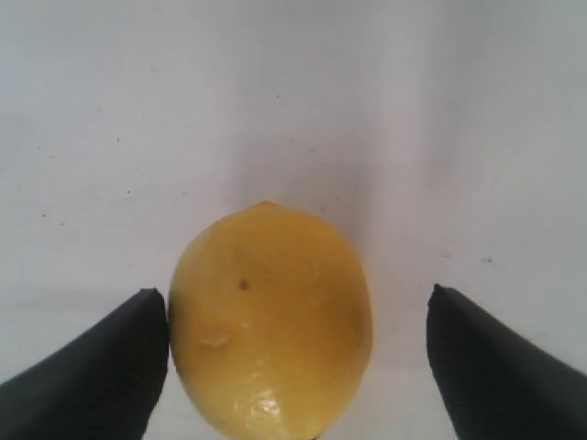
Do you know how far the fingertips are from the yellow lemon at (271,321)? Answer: around 24 millimeters
